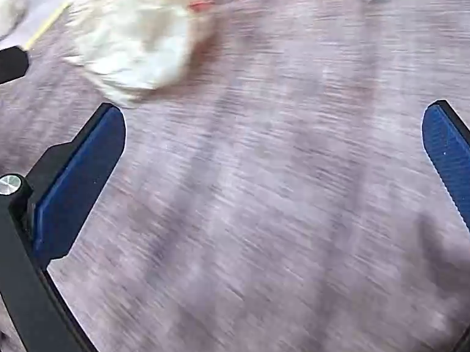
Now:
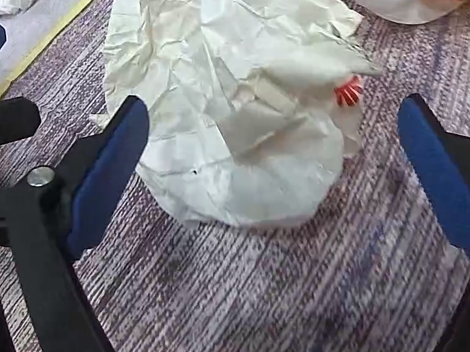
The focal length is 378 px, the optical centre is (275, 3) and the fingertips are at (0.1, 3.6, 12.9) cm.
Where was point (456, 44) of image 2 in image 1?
out of view
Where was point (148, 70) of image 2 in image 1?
[96, 22]
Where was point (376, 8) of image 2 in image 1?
out of view
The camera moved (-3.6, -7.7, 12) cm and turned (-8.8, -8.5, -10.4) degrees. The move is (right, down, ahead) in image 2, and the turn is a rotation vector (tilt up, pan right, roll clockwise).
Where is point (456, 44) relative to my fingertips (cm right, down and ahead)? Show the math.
Match in image 1: out of view, so can't triangulate
Estimated depth ≈ 18.7 cm
Right of the camera ≈ 9.8 cm
Down from the camera ≈ 2.2 cm
Offset = (right, down, depth) − fingertips = (9.8, 2.2, 18.7) − (0.1, 3.6, 12.9) = (9.7, -1.4, 5.8) cm
Between the fingers? no
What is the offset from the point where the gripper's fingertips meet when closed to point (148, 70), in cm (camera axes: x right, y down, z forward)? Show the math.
Match in image 1: (96, 22)
Lens distortion: significant, but it mostly cancels in the depth
With the camera's turn undone = (96, 22) rotated by (8.8, 8.5, 10.4) degrees = (164, -62)
Parallax in y = -62 − 70 = -132 px
Pixels from centre = -62 − 3 = -65 px
Depth = (focal length × move down − pixels from centre × move ahead) ÷ parallax = (378 × (-7.7) − (-65) × 12) ÷ (-132) = (-2910.6 − (-780)) ÷ (-132) = -2130.6 ÷ (-132) = 16.1 cm
Right of the camera ≈ -5.7 cm
Down from the camera ≈ 3.0 cm
Offset = (right, down, depth) − fingertips = (-5.7, 3.0, 16.1) − (0.1, 3.6, 12.9) = (-5.8, -0.6, 3.2) cm
Between the fingers? no
